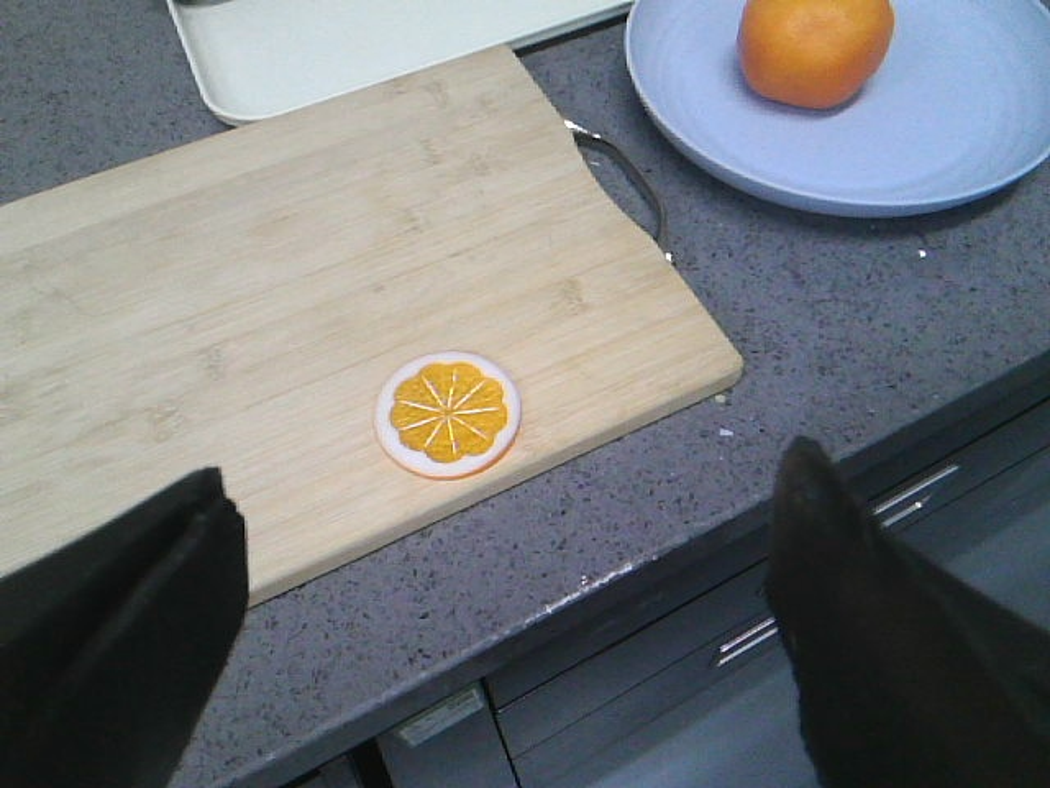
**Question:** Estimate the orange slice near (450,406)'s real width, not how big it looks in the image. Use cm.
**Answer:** Around 5.8 centimeters, I'd say.

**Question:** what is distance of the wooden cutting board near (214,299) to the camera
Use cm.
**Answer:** 36.0 centimeters, roughly.

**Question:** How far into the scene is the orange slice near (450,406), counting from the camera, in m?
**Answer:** It's roughly 0.323 meters from the lens.

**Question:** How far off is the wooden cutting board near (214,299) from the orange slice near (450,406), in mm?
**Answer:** Roughly 124 millimeters in a straight line.

